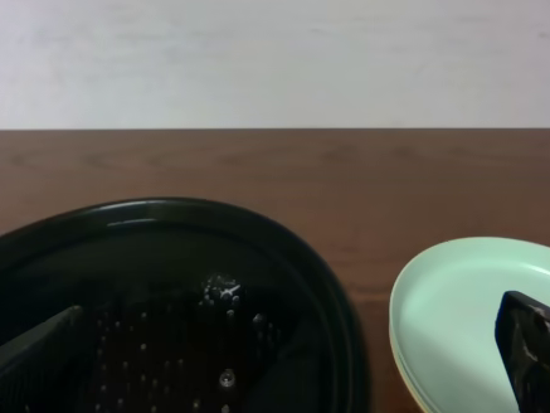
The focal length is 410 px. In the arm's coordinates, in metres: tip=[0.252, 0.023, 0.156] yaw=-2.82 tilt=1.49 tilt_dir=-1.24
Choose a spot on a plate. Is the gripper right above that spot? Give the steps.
Plate: at (453, 282)
Spot straight below the gripper: below the image
Offset right in the image ~ 0.124 m
Offset up in the image ~ 0.173 m
Image right, in the arm's axes = (cos(yaw), sin(yaw)) = (cos(-2.82), sin(-2.82)) = (-0.949, -0.316)
Image up, in the arm's axes = (-sin(yaw), cos(yaw)) = (0.316, -0.949)
Move = offset right * image right + offset up * image up = 0.124 * (-0.949, -0.316) + 0.173 * (0.316, -0.949) = (-0.063, -0.203) m
Goal = tip + move = (0.252, 0.023) + (-0.063, -0.203) = (0.189, -0.180) m
Length of the move = sqrt((-0.063)**2 + (-0.203)**2) = 0.213 m
Lined up (within 0.02 m)? 0.213 >= 0.02, so no
